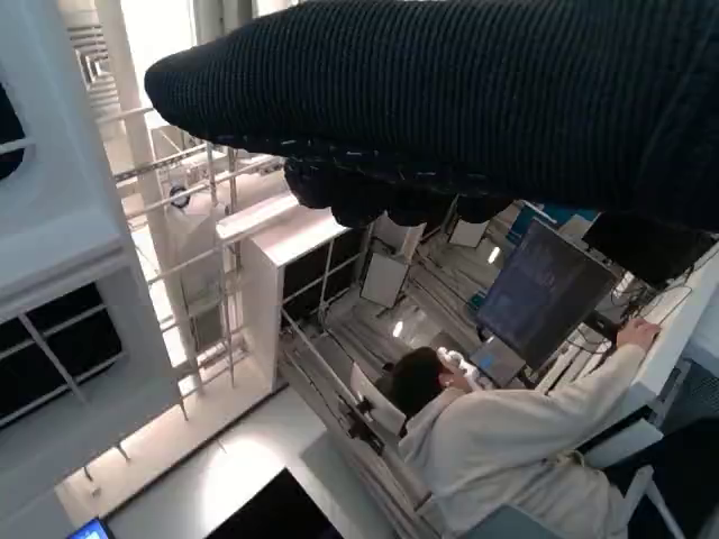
Query: For the log: distance between the spot at [618, 17] and the spot at [388, 42]? Give it in centimetres.
Result: around 2.7 cm
Query: Can you measure the spot at [308, 45] to the spot at [320, 32]? Give it in centimetres.
Result: around 0.3 cm
Query: From the camera, how far is the spot at [388, 42]? Give it in centimetres.
Result: around 6.1 cm
